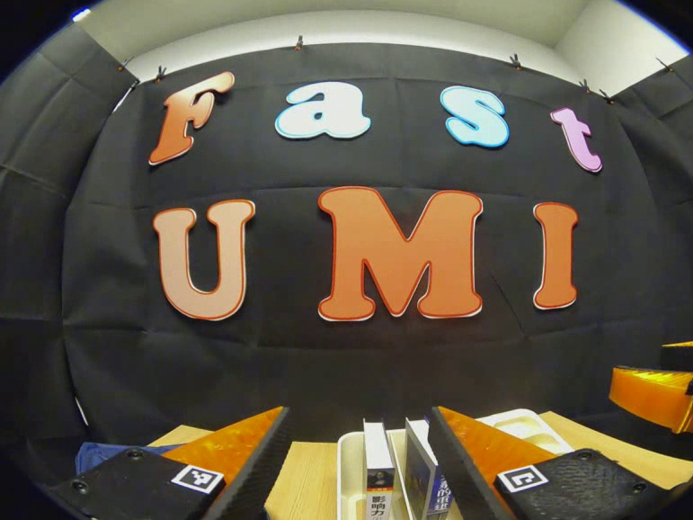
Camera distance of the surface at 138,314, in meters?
Close to 0.640 m.
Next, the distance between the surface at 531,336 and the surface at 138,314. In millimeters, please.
My estimate is 1071 mm.
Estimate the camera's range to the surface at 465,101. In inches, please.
It's roughly 25.8 in from the lens.
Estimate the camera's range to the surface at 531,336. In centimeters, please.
Its depth is about 61.8 cm.
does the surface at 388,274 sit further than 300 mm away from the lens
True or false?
True.
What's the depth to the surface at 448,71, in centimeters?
Somewhere near 66.7 cm.
